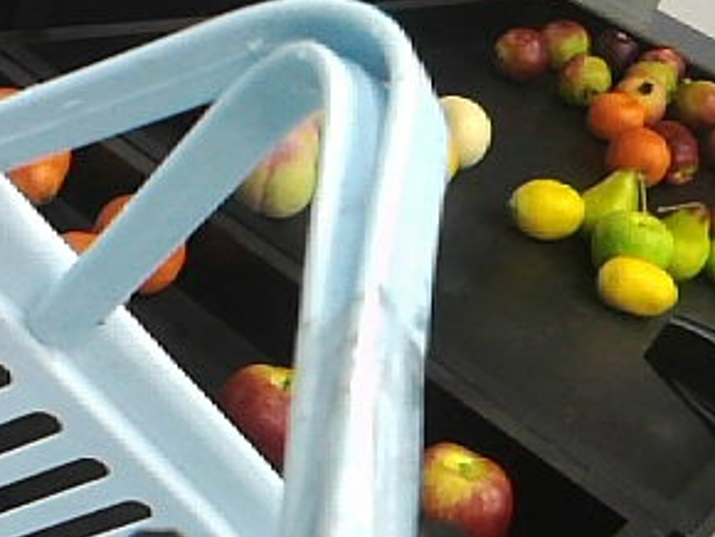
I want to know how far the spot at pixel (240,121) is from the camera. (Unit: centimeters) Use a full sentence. From where the picture was taken, the spot at pixel (240,121) is about 18.9 cm away.
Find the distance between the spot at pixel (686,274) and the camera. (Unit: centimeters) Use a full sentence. In this image, the depth of the spot at pixel (686,274) is roughly 129.0 cm.
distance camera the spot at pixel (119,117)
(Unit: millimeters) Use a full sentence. Looking through the camera, the spot at pixel (119,117) is about 204 mm away.
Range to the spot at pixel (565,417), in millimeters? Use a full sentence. Along the camera's viewing axis, the spot at pixel (565,417) is 1009 mm out.
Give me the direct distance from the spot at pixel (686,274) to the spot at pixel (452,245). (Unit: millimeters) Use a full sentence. The segment joining the spot at pixel (686,274) and the spot at pixel (452,245) has a length of 261 mm.
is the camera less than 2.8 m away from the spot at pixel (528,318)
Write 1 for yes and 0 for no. 1
